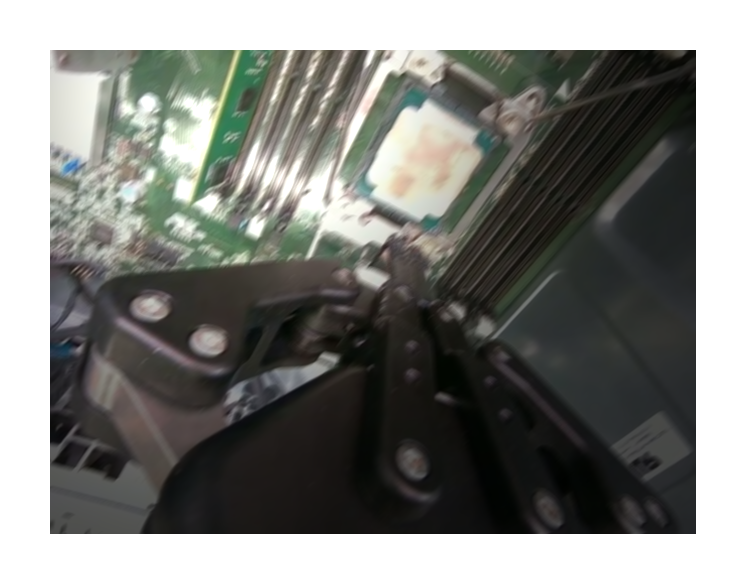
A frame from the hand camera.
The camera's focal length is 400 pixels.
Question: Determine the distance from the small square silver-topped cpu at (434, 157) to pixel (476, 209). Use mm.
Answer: 38 millimetres.

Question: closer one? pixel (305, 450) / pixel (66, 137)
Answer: Pixel (305, 450).

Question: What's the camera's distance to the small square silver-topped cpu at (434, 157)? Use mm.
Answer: 181 millimetres.

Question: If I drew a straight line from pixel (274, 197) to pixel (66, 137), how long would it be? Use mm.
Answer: 94 millimetres.

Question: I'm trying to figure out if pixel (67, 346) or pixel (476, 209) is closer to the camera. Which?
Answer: Pixel (476, 209).

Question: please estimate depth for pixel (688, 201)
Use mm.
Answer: 164 millimetres.

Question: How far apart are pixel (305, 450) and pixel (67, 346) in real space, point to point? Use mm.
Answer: 255 millimetres.

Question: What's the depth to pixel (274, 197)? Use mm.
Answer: 197 millimetres.

